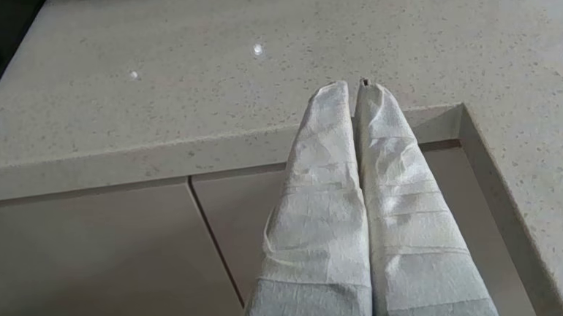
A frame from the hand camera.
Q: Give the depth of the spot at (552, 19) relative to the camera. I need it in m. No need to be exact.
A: 0.36 meters, roughly.
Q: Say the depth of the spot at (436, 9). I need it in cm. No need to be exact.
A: 39 centimeters, roughly.
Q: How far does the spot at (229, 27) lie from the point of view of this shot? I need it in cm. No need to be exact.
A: 41 centimeters or so.
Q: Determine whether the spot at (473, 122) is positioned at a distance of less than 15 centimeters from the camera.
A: No.
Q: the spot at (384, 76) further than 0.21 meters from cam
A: Yes.
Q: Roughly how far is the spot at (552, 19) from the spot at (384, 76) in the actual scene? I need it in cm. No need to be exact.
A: Somewhere around 15 centimeters.
